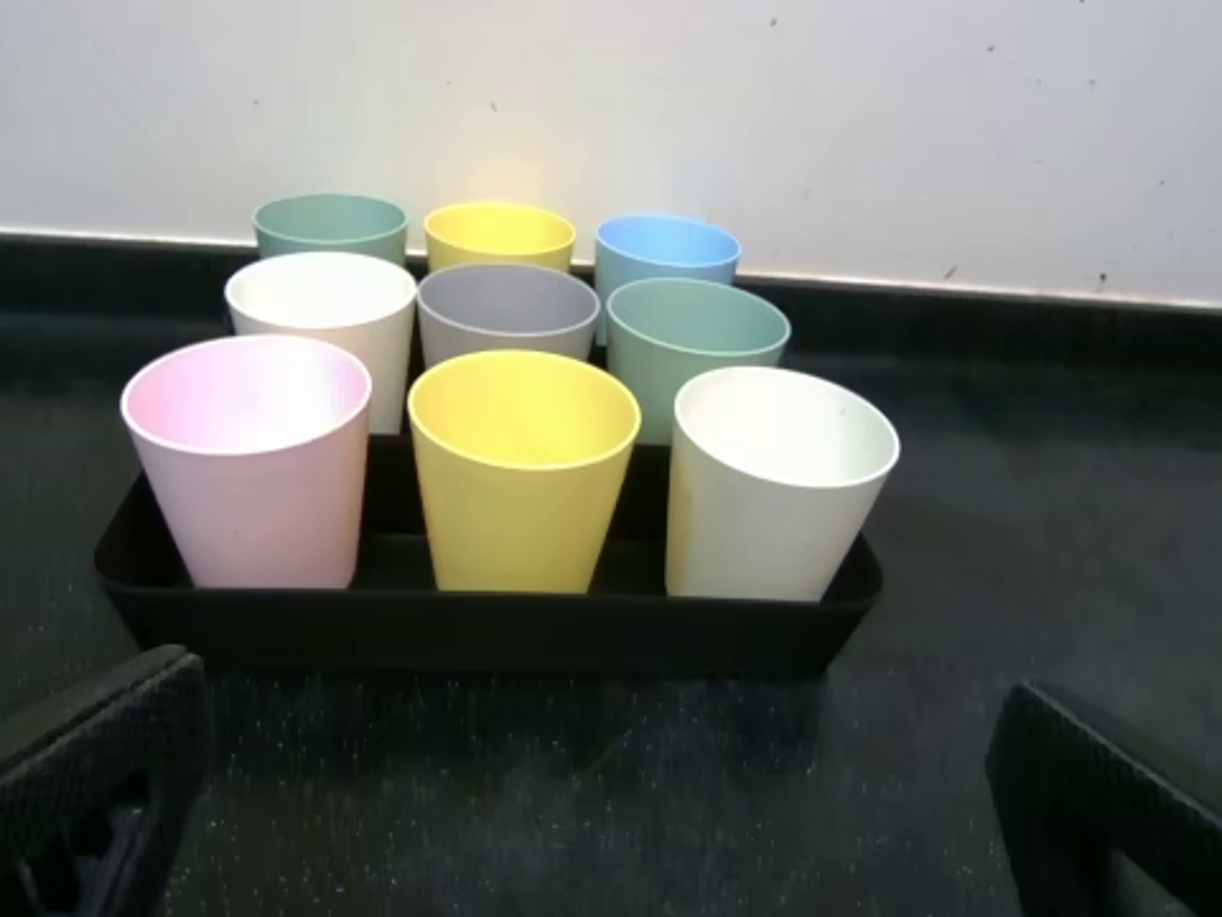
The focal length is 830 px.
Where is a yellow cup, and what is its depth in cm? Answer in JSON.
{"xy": [528, 419], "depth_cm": 30.0}
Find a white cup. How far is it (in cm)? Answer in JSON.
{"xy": [782, 441], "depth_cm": 30.7}
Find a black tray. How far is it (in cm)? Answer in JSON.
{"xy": [385, 622], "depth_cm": 26.4}
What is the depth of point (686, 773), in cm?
26.2
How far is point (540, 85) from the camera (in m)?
0.427
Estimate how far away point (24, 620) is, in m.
0.290
